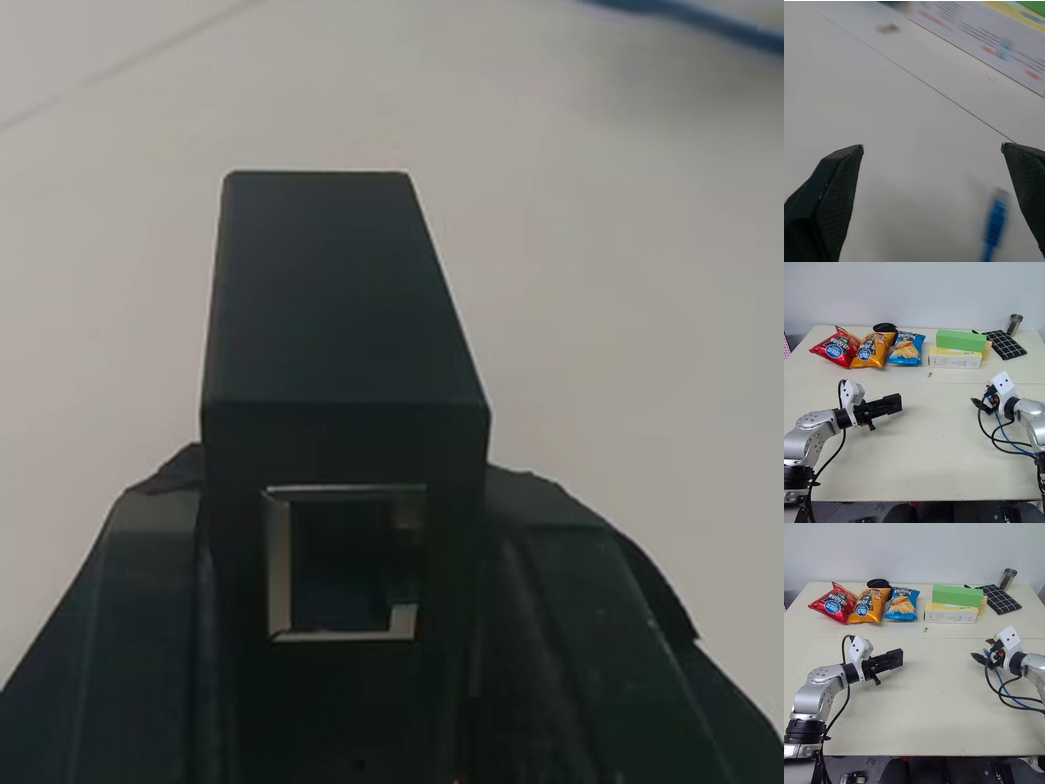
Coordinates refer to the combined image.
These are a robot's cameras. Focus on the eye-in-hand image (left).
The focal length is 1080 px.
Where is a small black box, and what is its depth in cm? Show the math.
Pixel: (341, 455)
Endpoints: (208, 550), (477, 550)
Apparent size = 477 − 208 = 269 px
Physical size ≈ 1.9 cm
Distance = focal length × physical size / apparent size = 1080 × 1.9 / 269 = 7.6 cm
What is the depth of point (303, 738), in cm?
8.1
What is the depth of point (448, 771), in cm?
8.0
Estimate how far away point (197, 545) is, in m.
0.08
